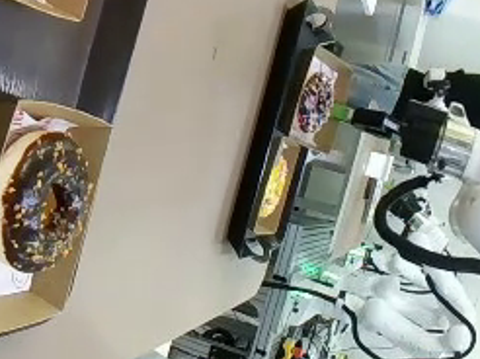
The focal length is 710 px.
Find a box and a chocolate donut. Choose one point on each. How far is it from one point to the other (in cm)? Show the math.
Box: pixel (20, 311), depth ≈ 46.8 cm
Chocolate donut: pixel (41, 209), depth ≈ 43.8 cm
Difference across the image ≈ 7.3 cm
Depth difference = 46.8 - 43.8 = 3.0 cm
Distance = √(difference across the image² + depth difference²) = √(7.3² + 3.0²) = 7.9 cm
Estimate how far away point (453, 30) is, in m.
4.485
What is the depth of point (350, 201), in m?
2.521
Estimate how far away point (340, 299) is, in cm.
321.8
